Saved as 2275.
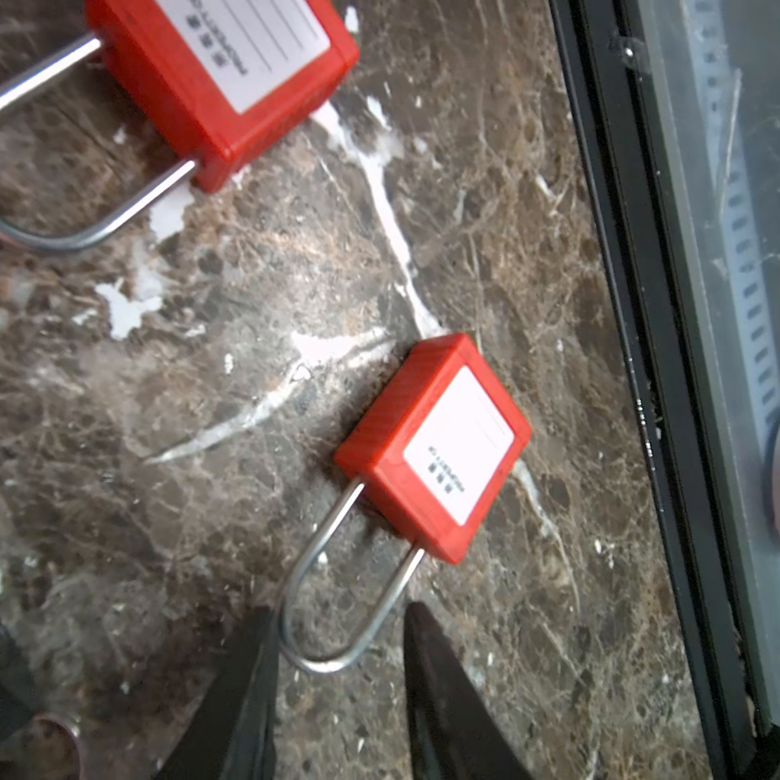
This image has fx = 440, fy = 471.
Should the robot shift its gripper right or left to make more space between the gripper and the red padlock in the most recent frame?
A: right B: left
A
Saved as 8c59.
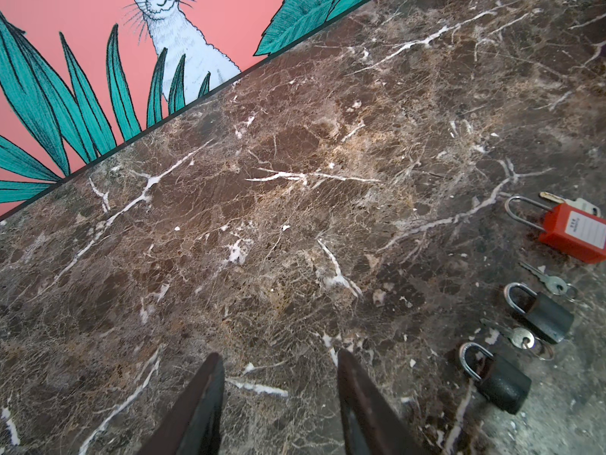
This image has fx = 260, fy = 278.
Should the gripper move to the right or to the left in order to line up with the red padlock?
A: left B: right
B
